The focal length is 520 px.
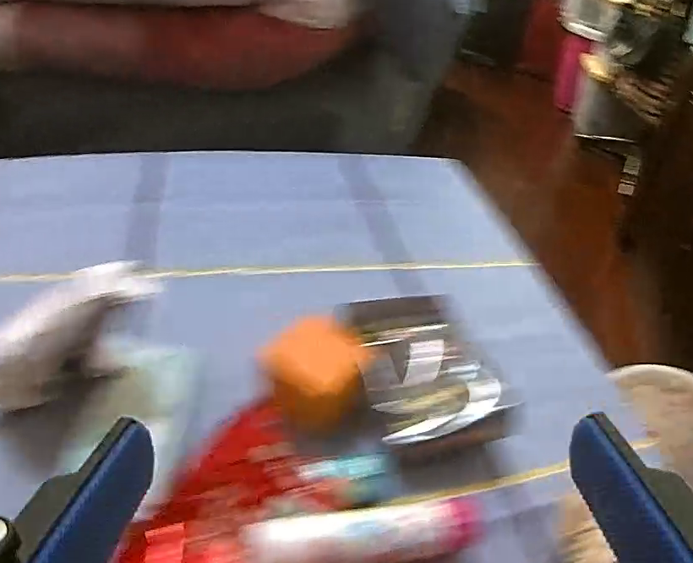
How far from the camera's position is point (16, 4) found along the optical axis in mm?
491

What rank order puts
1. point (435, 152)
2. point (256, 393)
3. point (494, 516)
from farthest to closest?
1. point (435, 152)
2. point (256, 393)
3. point (494, 516)

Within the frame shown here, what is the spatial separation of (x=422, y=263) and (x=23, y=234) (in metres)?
0.274

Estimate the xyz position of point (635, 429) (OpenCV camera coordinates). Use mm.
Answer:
(166, 86, 258)

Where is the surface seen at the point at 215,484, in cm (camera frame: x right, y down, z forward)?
(-4.9, 7.5, 17.9)

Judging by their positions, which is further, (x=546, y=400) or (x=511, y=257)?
(x=511, y=257)

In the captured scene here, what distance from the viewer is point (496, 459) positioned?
23.4 centimetres

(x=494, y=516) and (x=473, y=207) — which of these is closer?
(x=494, y=516)

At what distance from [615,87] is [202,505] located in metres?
1.986

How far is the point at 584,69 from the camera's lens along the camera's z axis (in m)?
1.978

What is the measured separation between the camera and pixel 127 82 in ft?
1.643

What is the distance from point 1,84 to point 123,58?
9.03 inches

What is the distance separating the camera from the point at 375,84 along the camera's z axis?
534 millimetres

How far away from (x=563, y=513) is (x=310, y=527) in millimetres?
124

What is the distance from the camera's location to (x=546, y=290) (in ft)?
1.122

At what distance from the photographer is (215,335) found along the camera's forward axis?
270 mm

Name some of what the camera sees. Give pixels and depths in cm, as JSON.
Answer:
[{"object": "pink tube", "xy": [363, 532], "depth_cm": 17.4}, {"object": "orange box", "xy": [317, 371], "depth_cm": 21.7}, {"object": "blue-clothed table", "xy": [279, 219], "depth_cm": 35.6}, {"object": "dark packet", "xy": [431, 379], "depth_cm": 23.2}]

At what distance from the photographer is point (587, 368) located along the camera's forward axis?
0.951ft
